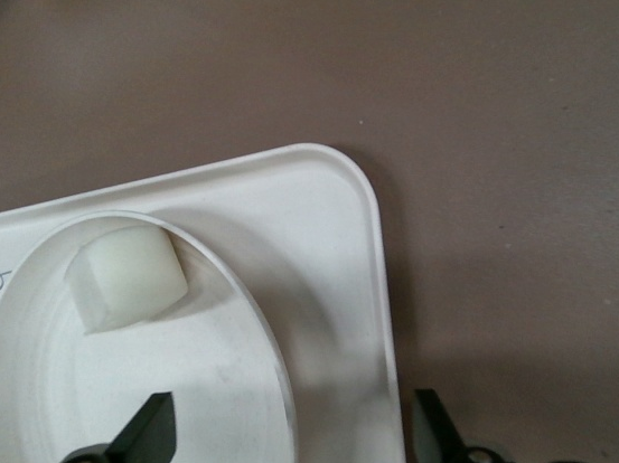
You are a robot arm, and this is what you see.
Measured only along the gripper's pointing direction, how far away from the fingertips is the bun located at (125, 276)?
3.3 centimetres
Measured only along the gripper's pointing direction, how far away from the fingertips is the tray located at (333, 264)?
3.4 centimetres
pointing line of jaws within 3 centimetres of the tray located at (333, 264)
No
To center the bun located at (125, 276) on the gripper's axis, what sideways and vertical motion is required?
Left by 7.6 centimetres; up by 4.2 centimetres
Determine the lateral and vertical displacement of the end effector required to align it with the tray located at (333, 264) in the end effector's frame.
Right by 1.6 centimetres; up by 4.7 centimetres
